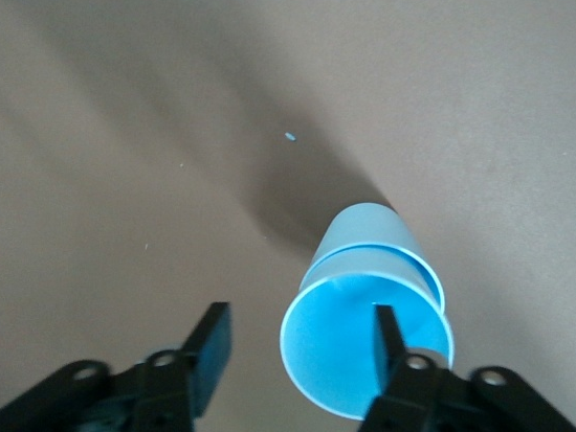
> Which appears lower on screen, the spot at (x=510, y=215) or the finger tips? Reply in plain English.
The finger tips are lower in the camera image.
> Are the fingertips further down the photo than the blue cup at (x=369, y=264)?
Yes.
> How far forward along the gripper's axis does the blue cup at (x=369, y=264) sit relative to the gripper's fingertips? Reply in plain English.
Around 5 mm forward.
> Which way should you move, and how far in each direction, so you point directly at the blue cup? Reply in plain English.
Correction is 28 mm to the right and 30 mm up.
